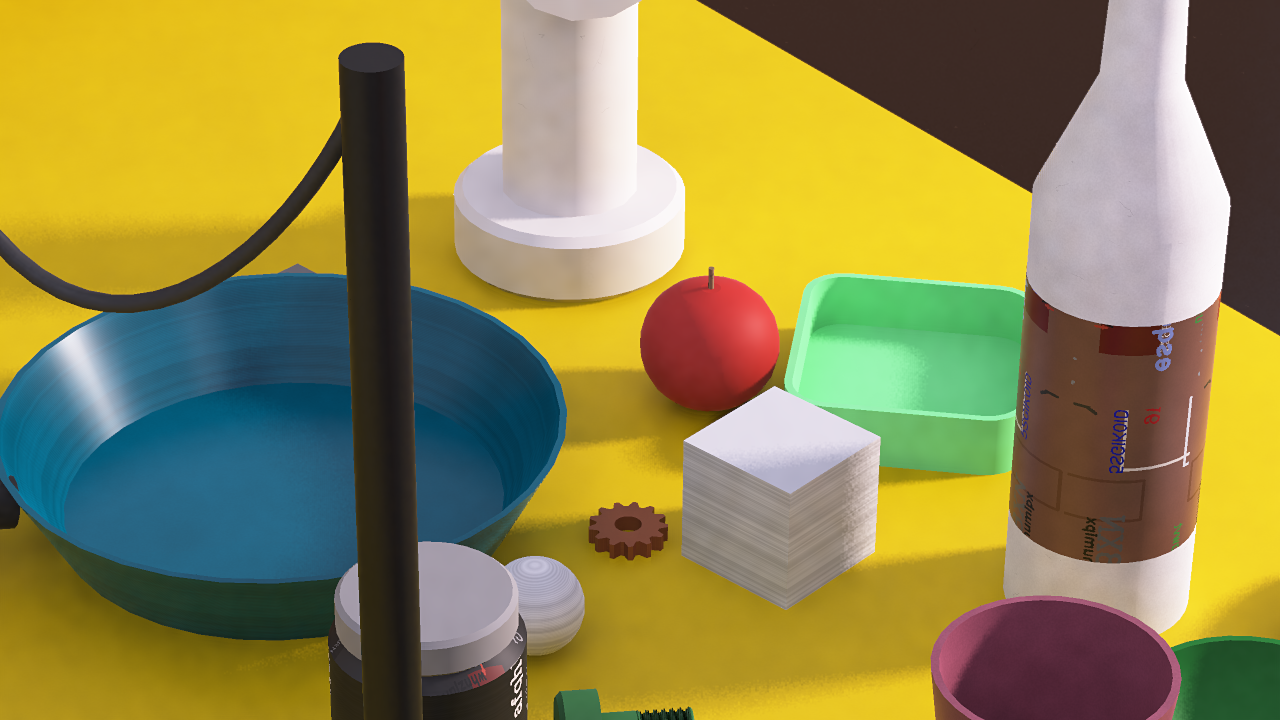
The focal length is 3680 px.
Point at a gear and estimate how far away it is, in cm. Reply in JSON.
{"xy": [621, 541], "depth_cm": 153.0}
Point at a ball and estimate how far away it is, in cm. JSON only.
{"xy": [547, 602], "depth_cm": 144.9}
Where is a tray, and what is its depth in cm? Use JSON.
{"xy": [914, 366], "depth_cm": 165.6}
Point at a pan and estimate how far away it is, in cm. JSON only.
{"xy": [260, 448], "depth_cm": 159.3}
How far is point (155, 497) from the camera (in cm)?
156.0
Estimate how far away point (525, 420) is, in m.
1.573
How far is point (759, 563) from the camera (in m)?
1.501
